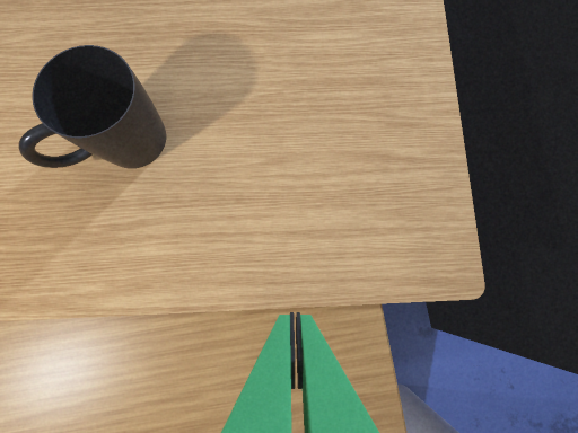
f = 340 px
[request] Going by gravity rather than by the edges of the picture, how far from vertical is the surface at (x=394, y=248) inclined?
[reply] 90 deg.
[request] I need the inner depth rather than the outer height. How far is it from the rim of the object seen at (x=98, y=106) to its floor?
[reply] 75 mm.
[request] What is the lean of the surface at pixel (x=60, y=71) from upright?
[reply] 1 deg.
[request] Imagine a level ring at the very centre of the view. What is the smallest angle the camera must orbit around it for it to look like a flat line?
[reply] 79 deg.
